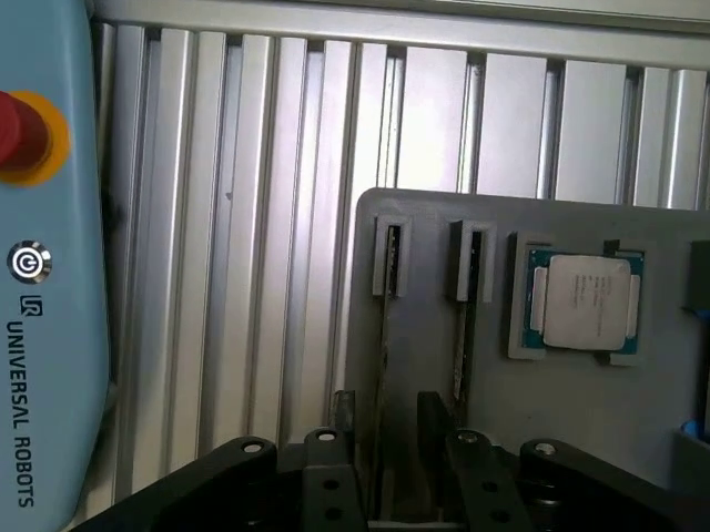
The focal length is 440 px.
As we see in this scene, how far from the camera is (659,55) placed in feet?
0.715

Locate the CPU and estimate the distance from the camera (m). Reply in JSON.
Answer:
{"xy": [585, 302], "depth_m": 0.196}

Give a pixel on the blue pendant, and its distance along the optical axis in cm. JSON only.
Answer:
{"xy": [44, 333], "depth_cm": 18.1}

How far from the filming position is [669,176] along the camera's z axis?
0.716 ft

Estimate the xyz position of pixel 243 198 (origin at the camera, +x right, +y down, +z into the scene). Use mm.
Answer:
(-56, -36, 220)

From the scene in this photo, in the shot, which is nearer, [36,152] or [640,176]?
[36,152]

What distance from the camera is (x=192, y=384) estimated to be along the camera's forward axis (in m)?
0.220

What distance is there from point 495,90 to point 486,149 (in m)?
0.030

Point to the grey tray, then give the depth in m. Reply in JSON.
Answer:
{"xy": [621, 432], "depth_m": 0.211}

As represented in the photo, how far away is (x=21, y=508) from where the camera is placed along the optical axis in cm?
18.5

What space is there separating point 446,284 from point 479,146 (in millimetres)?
71

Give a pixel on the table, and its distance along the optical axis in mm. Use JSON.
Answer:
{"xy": [222, 222], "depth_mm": 222}

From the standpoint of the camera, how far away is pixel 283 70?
21.9 centimetres

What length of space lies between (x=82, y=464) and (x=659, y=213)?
0.959ft

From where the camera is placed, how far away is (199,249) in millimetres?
220

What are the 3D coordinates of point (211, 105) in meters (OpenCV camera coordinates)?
(-0.072, -0.084, 0.219)

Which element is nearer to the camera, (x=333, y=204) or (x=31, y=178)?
(x=31, y=178)

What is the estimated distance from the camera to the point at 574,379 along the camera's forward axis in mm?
210

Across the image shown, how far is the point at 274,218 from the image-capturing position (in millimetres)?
220

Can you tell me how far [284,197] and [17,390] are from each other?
144 mm
